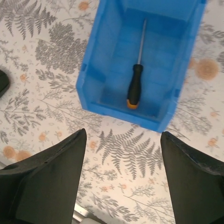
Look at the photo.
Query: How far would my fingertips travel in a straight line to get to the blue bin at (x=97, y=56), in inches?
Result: 7.6 inches
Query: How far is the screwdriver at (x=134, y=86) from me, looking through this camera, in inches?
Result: 14.0 inches
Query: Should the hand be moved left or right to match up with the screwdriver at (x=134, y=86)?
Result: Right
